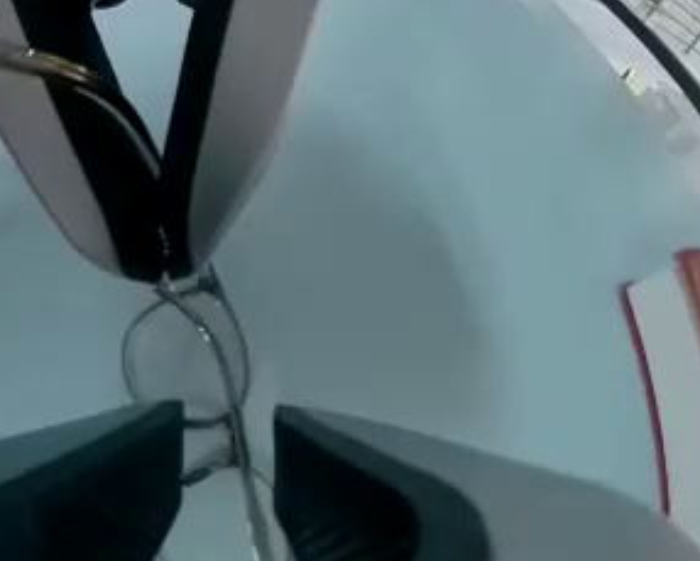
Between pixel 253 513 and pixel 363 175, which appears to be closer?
pixel 253 513

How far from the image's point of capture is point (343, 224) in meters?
0.20

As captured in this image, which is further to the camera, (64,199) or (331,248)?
(331,248)

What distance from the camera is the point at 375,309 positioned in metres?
0.19

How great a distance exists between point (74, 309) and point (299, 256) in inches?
4.38

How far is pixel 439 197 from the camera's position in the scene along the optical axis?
23.1 centimetres

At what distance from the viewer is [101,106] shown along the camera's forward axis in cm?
7.3

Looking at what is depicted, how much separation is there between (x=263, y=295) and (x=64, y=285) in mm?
94

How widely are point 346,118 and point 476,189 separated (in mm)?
97

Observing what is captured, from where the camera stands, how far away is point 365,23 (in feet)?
0.96

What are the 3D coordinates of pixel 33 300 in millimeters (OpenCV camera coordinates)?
(-140, 13, 128)

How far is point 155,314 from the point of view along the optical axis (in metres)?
0.15

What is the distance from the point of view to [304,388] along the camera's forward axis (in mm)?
162

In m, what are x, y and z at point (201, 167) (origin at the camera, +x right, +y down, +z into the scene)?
(-0.037, -0.029, 0.085)

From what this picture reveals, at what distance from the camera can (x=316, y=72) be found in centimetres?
24.3

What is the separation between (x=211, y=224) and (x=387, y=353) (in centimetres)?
11.6

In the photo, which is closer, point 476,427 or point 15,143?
point 15,143

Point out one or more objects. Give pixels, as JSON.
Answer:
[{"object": "thin wire-rimmed glasses", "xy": [187, 344]}]
